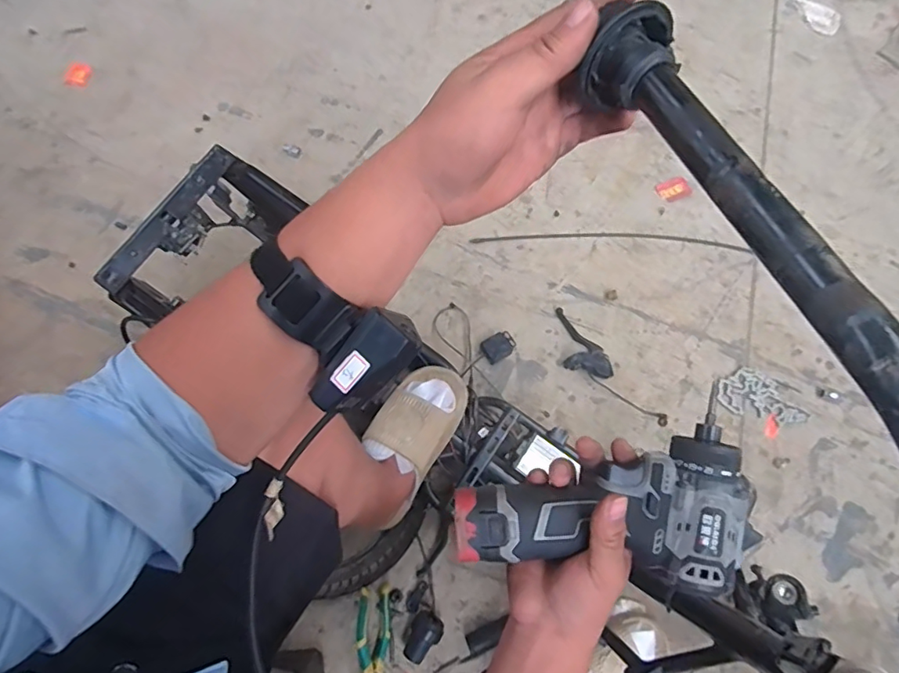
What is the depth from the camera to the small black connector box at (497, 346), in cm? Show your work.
Edge pixels: (483, 355), (513, 338)
Physical span parallel to the image plane ≈ 6.9 cm
Apparent span = √((513 - 483)² + (355 - 338)²) = 34 px
Focal length ≈ 530 px
Depth = focal length · physical span / apparent span = 530 · 6.9 / 34 = 107.6 cm
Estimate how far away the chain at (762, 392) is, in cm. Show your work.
Edge pixels: (716, 395), (809, 416)
Physical span parallel to the image plane ≈ 18.3 cm
Apparent span = √((809 - 716)² + (416 - 395)²) = 95 px
Depth = focal length · physical span / apparent span = 530 · 18.3 / 95 = 102.1 cm
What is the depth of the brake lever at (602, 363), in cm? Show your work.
Edge pixels: (555, 314), (667, 422)
Physical span parallel to the image plane ≈ 30.3 cm
Apparent span = √((667 - 555)² + (422 - 314)²) = 156 px
Depth = focal length · physical span / apparent span = 530 · 30.3 / 156 = 102.9 cm
